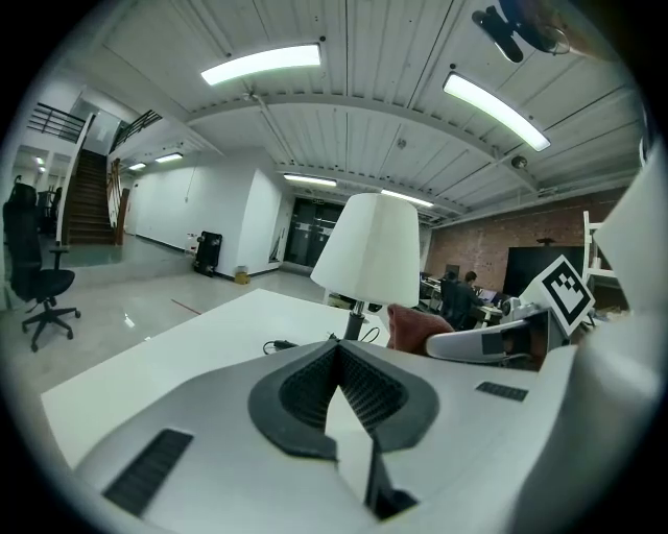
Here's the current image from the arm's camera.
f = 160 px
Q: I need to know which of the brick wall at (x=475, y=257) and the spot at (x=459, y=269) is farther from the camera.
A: spot at (x=459, y=269)
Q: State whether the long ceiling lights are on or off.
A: On
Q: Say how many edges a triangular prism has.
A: Nine edges
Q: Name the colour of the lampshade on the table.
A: White
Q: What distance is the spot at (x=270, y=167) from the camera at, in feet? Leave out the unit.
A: 10.4
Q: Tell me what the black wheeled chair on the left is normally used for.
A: Sitting on
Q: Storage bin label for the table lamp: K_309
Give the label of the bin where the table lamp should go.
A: The table lamp should go in the bin labelled K_309.
